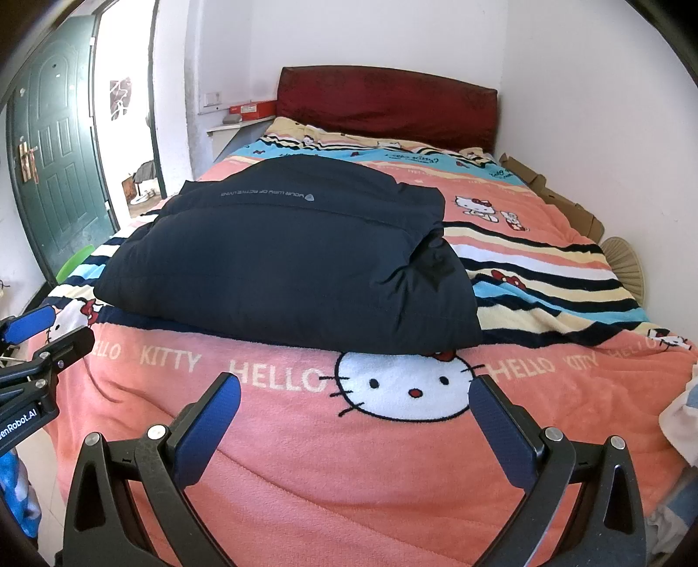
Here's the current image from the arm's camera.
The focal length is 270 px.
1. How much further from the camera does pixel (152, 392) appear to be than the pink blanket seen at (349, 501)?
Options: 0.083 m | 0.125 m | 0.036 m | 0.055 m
0.055 m
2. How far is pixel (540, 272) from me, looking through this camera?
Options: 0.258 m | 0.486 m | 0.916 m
0.486 m
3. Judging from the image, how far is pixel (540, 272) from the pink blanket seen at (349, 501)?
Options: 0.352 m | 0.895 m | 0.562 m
0.562 m
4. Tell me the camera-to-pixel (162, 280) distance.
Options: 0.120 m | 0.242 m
0.242 m
